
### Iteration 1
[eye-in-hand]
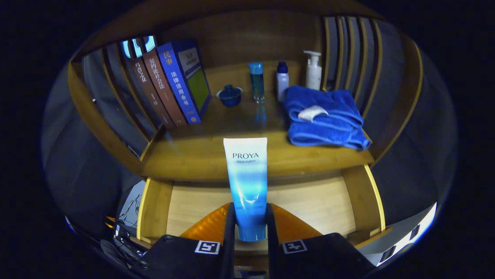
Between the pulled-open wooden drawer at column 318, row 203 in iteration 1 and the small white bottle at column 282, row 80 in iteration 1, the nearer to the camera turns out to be the pulled-open wooden drawer.

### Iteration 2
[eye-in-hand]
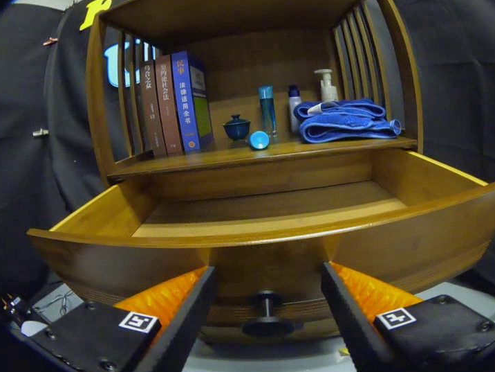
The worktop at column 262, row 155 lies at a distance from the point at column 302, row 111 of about 6 inches.
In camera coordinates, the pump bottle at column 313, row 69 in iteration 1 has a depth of 12 inches.
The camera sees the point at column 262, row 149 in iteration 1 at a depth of 5 inches.
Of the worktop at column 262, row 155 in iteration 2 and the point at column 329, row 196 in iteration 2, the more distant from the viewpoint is the point at column 329, row 196 in iteration 2.
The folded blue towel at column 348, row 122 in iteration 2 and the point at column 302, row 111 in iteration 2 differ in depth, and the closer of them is the folded blue towel at column 348, row 122 in iteration 2.
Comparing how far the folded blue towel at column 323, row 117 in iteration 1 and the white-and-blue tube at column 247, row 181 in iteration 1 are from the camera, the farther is the folded blue towel.
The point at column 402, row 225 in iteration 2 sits 5 inches from the camera.
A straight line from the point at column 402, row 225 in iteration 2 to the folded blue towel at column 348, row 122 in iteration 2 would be 11 inches long.
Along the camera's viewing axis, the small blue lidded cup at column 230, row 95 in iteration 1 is 15 inches out.
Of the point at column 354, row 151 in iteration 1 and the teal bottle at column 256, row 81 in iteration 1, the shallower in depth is the point at column 354, row 151 in iteration 1.
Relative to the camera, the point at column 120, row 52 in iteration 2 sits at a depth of 14 inches.
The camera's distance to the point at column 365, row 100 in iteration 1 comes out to 9 inches.
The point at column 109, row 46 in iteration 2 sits 30 inches from the camera.
